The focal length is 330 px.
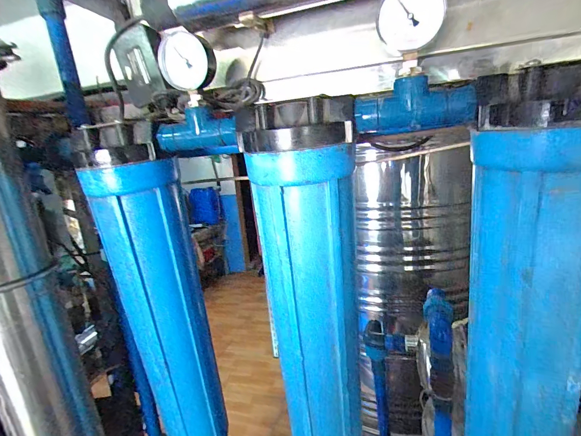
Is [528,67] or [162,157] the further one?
[162,157]

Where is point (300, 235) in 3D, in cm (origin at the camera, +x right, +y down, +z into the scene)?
(1.1, 1.9, 35.8)

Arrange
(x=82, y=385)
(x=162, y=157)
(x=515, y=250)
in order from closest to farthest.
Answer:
(x=515, y=250)
(x=162, y=157)
(x=82, y=385)

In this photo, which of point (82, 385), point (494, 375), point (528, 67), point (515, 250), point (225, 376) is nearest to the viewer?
point (528, 67)

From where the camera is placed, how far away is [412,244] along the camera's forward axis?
1.231 m

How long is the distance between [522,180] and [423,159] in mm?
944

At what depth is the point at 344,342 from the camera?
40.4cm

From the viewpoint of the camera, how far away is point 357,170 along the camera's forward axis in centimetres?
118.0

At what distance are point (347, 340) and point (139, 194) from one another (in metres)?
0.327

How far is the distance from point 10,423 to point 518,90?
2.402ft

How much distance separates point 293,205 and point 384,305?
105.1 centimetres

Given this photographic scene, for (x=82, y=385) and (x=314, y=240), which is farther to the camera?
(x=82, y=385)

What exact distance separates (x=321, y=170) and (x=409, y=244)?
3.309 ft

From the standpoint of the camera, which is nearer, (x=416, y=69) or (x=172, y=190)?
(x=416, y=69)

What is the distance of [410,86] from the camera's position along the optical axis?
0.321 metres

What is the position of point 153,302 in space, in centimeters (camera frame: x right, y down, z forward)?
(-19.9, 12.2, 47.1)

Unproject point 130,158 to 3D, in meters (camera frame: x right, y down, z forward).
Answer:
(-0.204, -0.075, 0.413)

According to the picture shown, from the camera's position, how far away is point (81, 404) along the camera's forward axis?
516mm

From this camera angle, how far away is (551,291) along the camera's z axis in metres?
0.299

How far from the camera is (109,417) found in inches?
28.34

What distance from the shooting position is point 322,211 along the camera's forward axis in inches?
13.74

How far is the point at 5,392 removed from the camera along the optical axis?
1.448ft

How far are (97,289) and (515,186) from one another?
2.357 feet
